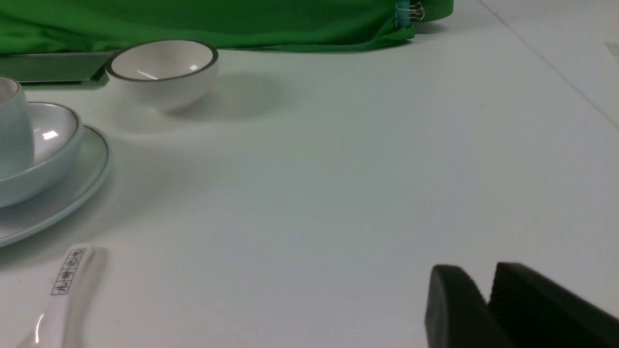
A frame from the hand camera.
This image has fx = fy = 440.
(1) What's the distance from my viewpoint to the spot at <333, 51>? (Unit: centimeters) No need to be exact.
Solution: The spot at <333, 51> sits about 59 cm away.
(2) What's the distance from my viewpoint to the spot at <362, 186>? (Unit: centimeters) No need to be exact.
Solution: The spot at <362, 186> sits about 38 cm away.
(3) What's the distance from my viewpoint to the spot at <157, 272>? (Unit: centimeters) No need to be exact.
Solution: The spot at <157, 272> sits about 30 cm away.
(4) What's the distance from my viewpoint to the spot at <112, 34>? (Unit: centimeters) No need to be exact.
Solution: The spot at <112, 34> sits about 58 cm away.
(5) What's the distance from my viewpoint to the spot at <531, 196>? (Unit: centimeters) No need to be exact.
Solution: The spot at <531, 196> sits about 37 cm away.
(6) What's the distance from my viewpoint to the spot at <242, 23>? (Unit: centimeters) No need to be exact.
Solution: The spot at <242, 23> sits about 59 cm away.
